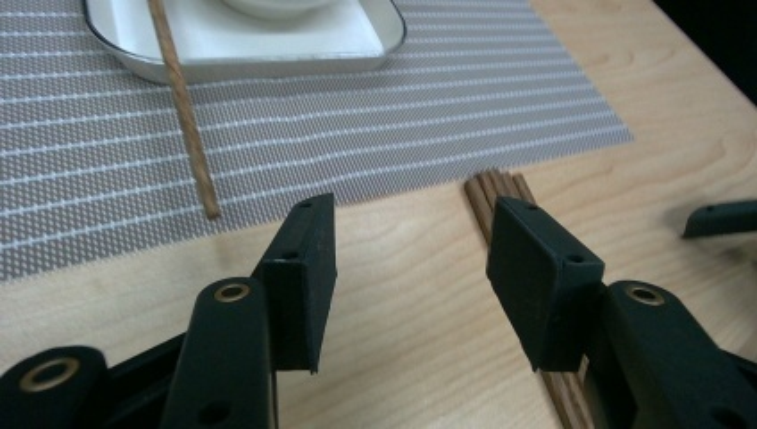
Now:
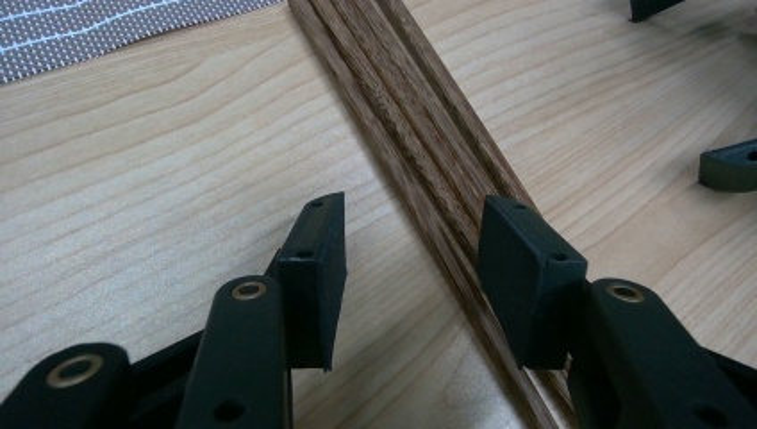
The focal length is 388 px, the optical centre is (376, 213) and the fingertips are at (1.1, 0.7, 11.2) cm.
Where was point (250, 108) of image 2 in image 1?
[432, 271]
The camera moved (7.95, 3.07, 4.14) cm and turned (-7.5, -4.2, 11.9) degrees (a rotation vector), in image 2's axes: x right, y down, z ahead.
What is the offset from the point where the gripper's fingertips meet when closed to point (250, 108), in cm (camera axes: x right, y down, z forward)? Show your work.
In image 1: (432, 271)
Lens distortion: small
Corrected for the turn = (432, 271) rotated by (7.5, 4.2, -11.9) degrees = (466, 205)
Parallax in x = 466 - 250 = 216 px
Pixels from centre = 466 - 376 = 90 px
Depth = (focal length * move right - pixels from centre * move ahead) / parallax = (388 * 7.95 - 90 * 4.14) / 216 = (3084.6 - 372.6) / 216 = 2712 / 216 = 12.6 cm
Right of the camera = (x - centre x) * depth / focal length = (250 - 376) * 12.6 / 388 = -4.1 cm
Down from the camera = (y - centre y) * depth / focal length = (108 - 213) * 12.6 / 388 = -3.4 cm
Offset = (right, down, depth) - fingertips = (-4.1, -3.4, 12.6) - (1.1, 0.7, 11.2) = (-5.2, -4.1, 1.4) cm
Between the fingers? no
